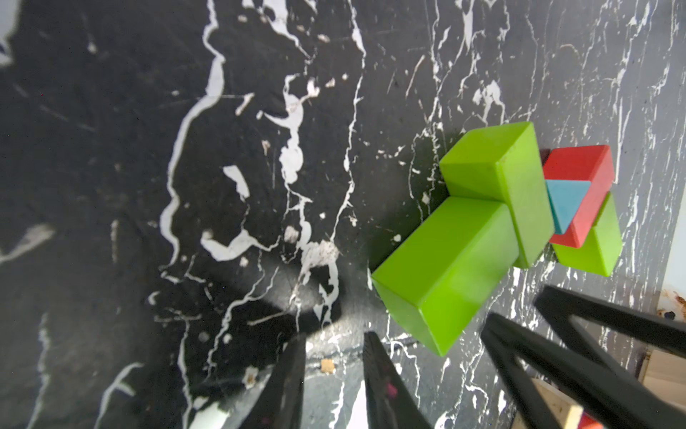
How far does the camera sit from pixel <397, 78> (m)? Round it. 0.10
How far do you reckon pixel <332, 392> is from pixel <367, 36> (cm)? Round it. 14
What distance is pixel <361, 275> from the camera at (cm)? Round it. 11
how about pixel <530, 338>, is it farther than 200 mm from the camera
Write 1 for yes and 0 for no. 0
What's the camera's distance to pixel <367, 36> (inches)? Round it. 4
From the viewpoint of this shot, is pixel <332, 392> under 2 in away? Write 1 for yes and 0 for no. 0
